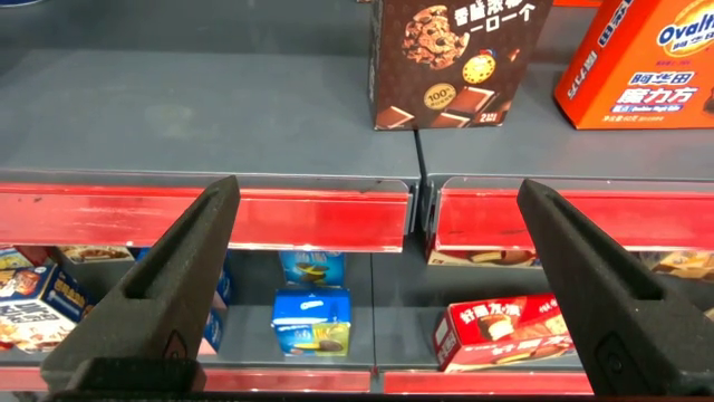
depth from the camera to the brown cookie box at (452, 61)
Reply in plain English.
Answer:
Close to 21.3 cm.
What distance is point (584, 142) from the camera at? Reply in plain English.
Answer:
Close to 24.5 cm.
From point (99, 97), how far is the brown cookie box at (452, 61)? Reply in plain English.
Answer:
About 25.3 cm, straight-line.
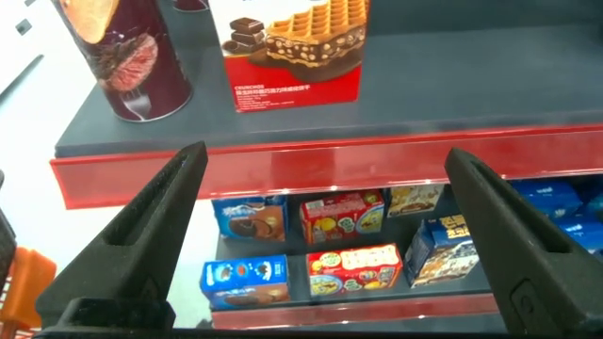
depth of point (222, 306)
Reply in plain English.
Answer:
Close to 51.9 cm.
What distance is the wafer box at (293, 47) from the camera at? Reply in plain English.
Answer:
Close to 20.5 cm.
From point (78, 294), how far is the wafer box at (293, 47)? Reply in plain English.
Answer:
About 18.2 cm, straight-line.
